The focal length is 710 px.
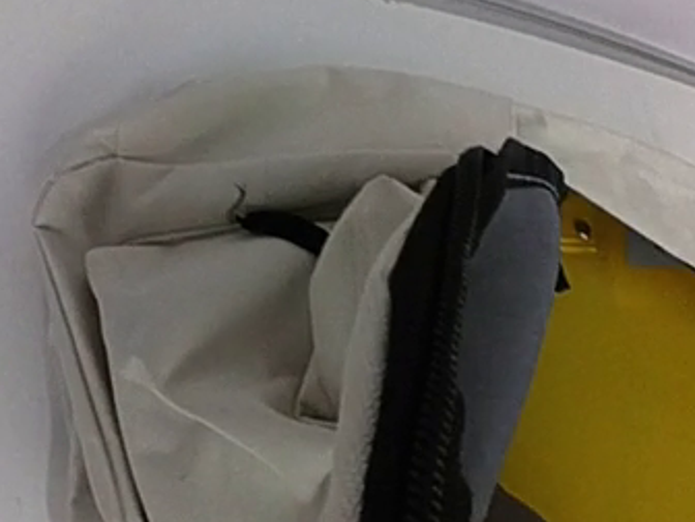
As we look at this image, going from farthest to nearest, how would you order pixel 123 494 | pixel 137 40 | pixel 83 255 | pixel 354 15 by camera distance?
1. pixel 354 15
2. pixel 137 40
3. pixel 83 255
4. pixel 123 494

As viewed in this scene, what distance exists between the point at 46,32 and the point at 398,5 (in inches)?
8.88

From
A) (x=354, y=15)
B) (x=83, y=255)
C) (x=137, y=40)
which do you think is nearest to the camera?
(x=83, y=255)

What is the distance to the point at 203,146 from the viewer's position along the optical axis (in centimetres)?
31.4

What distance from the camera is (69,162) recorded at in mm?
300

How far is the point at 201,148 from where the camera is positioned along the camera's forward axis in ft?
1.027

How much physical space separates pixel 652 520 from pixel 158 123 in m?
0.286

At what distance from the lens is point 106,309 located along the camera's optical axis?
275 mm

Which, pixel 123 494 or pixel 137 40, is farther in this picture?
pixel 137 40

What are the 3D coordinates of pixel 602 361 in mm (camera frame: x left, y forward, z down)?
(-117, 307, 46)

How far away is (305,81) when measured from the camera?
1.117 feet

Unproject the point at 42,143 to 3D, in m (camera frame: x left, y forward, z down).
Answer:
(0.142, 0.304, -0.054)

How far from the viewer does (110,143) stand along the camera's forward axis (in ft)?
0.992

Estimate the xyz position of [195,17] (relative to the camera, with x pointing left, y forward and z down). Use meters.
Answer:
(0.084, 0.364, -0.133)

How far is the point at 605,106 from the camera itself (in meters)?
0.511

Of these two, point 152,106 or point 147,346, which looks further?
point 152,106

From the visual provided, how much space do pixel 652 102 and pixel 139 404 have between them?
1.578 ft

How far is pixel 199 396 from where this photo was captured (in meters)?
0.256

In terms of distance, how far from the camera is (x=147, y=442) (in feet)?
0.831

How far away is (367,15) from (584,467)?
29.4 centimetres

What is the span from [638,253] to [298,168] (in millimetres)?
174

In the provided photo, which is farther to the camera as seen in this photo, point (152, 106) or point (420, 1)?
point (420, 1)

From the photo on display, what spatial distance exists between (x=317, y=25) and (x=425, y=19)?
0.084 m
